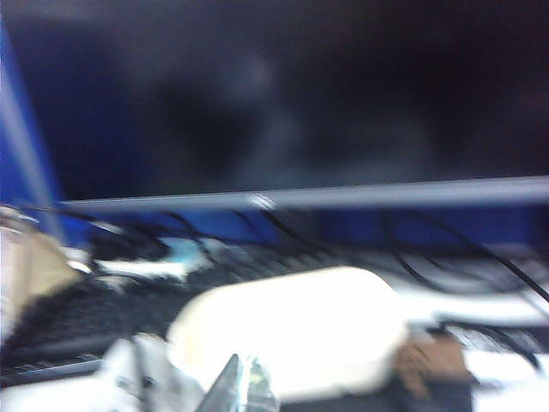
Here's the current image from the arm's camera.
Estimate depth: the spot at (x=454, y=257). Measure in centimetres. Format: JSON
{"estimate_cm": 50.4}

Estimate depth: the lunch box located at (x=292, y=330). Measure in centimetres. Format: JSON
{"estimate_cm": 38.2}

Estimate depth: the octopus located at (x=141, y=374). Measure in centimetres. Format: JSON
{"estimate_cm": 32.1}

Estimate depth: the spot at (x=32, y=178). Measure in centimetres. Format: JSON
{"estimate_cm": 76.0}

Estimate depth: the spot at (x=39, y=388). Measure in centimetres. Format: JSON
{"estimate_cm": 41.7}

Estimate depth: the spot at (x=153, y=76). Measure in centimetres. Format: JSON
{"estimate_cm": 43.2}

